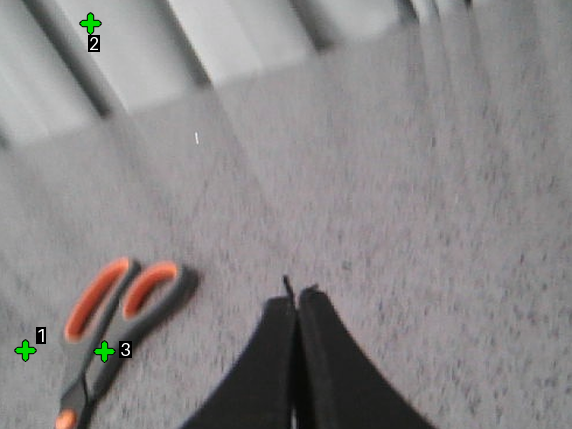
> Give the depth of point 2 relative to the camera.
About 64.2 cm.
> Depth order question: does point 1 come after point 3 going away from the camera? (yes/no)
Yes.
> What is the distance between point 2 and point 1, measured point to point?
About 40.9 cm.
